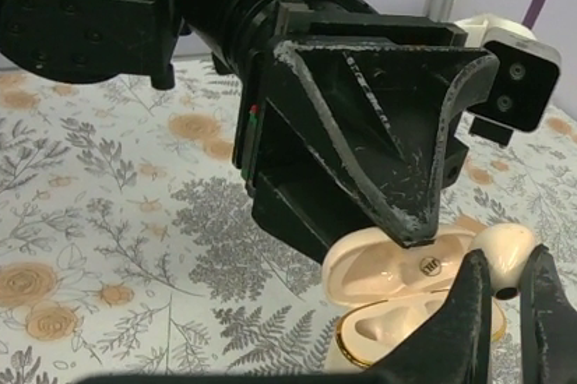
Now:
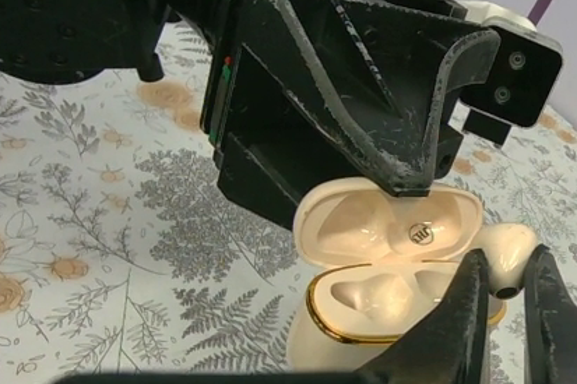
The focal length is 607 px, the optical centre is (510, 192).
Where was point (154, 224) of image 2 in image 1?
[191, 249]
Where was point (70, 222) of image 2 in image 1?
[114, 252]
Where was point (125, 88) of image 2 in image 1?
[157, 123]
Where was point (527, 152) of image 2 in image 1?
[544, 159]
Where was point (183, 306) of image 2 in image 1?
[222, 325]
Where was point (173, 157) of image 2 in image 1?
[206, 185]
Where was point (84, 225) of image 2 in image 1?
[127, 254]
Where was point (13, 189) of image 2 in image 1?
[61, 224]
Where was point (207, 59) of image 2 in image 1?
[232, 90]
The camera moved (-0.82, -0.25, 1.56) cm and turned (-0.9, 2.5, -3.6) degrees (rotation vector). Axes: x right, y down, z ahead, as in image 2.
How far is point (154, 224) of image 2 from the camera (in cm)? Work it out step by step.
In image 1: (191, 249)
Lens distortion: small
Corrected for the turn = (191, 249) rotated by (0.9, -2.5, 3.6) degrees = (154, 219)
Parallax in y = 219 - 224 = -5 px, too small to triangulate
Estimated depth: about 44.1 cm
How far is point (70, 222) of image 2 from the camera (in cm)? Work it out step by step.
In image 1: (114, 252)
Lens distortion: too large to triangulate
Estimated depth: about 41.3 cm
